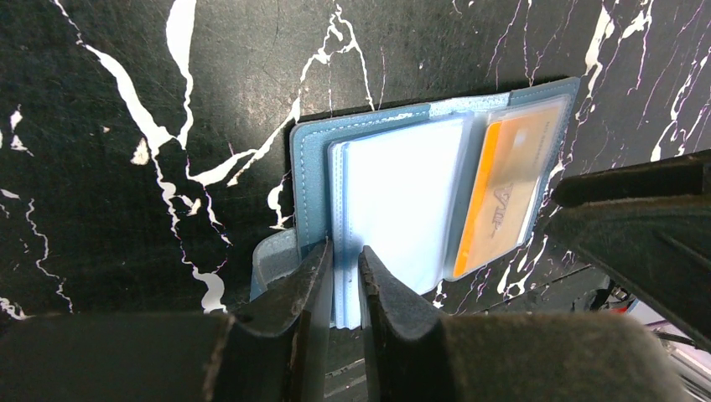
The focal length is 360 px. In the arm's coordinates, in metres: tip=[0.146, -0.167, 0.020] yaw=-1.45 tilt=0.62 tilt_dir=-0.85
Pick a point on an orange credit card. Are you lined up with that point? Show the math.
Orange credit card: pixel (519, 136)
Where the gripper would land if lowered straight down: (343, 247)
Gap right in the image ≈ 0.093 m
Gap up in the image ≈ 0.032 m
Image right, in the arm's axes = (cos(yaw), sin(yaw)) = (cos(-1.45), sin(-1.45)) = (0.121, -0.993)
Image up, in the arm's axes = (-sin(yaw), cos(yaw)) = (0.993, 0.121)
Move = gap right × image right + gap up × image up = 0.093 × (0.121, -0.993) + 0.032 × (0.993, 0.121) = (0.043, -0.088) m
Goal = tip + move = (0.146, -0.167) + (0.043, -0.088) = (0.189, -0.255) m
Length of the move = √(0.043² + (-0.088)²) = 0.098 m
Lined up (within 0.02 m)? 0.098 ≥ 0.02, so no
